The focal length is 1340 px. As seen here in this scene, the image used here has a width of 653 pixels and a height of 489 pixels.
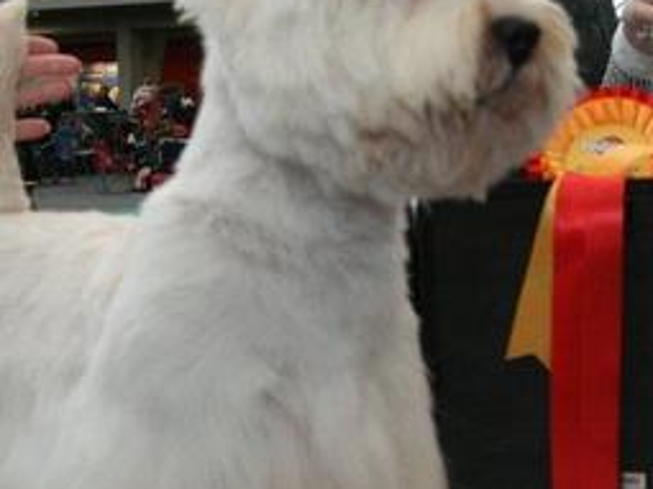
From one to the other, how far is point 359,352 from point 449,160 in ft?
0.59

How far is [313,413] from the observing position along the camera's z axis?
995 mm

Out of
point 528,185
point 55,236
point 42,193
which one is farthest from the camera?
point 42,193

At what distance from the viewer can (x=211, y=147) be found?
102 centimetres

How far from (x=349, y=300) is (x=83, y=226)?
0.31 metres

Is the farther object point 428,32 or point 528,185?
point 528,185

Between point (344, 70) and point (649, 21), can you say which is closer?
point (344, 70)

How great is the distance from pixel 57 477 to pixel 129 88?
2123 centimetres

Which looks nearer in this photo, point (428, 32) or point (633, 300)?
point (428, 32)

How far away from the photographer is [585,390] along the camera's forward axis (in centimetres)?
143

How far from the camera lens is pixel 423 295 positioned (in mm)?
1499

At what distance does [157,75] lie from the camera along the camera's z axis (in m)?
23.0

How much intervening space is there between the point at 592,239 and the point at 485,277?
131 millimetres

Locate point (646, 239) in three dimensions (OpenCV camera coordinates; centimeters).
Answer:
(33, 0, 140)

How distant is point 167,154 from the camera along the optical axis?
13.7 metres

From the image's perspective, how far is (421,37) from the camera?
2.92ft

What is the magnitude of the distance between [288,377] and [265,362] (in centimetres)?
2

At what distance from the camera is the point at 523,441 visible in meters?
1.47

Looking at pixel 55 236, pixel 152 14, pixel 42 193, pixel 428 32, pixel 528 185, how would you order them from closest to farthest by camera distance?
pixel 428 32 < pixel 55 236 < pixel 528 185 < pixel 42 193 < pixel 152 14

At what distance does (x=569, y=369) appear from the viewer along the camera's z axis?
1.43 meters

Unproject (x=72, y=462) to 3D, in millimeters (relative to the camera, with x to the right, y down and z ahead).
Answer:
(-196, 168, 1020)

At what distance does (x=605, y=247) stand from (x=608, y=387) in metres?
0.15

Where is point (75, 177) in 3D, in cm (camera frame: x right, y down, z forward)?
(-312, -83, 1656)
